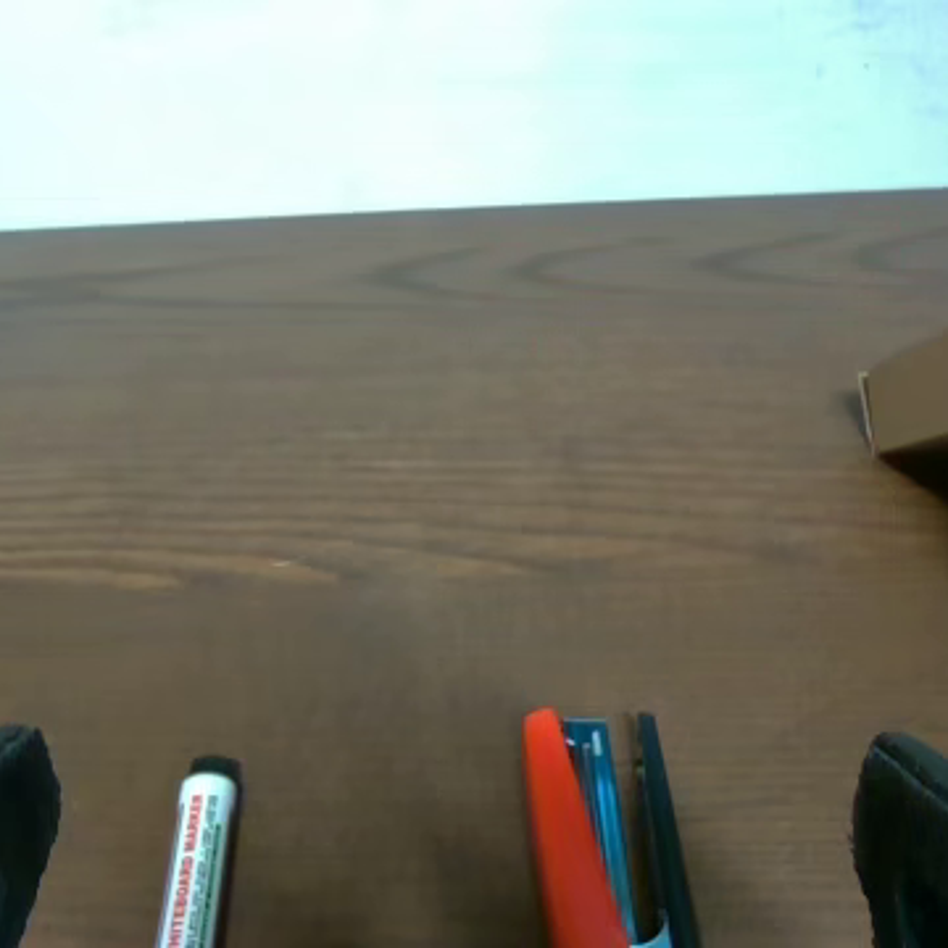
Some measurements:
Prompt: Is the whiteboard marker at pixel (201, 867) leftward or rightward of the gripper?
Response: left

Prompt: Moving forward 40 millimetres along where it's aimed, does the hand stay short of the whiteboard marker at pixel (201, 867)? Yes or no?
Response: Yes.

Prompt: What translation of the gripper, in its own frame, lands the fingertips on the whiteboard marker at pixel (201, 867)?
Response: 65 millimetres left, then 123 millimetres down, then 88 millimetres forward.

